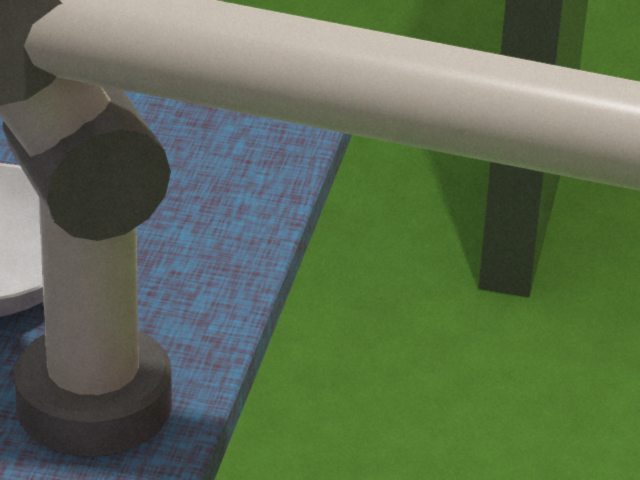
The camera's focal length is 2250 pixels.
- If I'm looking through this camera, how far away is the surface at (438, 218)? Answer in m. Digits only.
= 3.19
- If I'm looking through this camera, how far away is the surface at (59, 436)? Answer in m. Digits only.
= 1.35
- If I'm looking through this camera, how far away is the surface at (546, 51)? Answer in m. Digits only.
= 2.82
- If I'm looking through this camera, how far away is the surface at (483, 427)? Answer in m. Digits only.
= 2.83
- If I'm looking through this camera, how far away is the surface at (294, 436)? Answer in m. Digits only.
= 2.80
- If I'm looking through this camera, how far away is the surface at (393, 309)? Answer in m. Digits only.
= 3.02
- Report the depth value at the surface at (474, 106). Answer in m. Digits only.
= 1.16
